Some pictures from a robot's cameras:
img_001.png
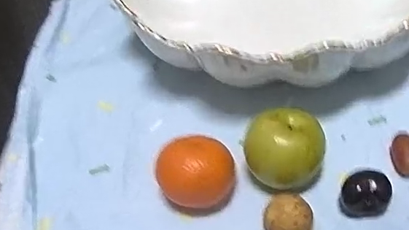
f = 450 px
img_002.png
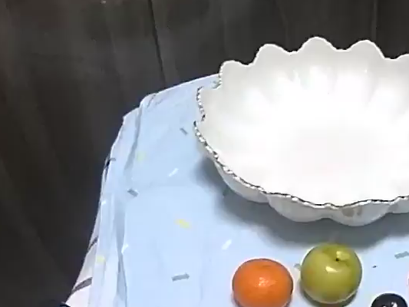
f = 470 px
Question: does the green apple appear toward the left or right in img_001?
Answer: right

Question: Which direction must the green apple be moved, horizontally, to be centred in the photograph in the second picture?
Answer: left

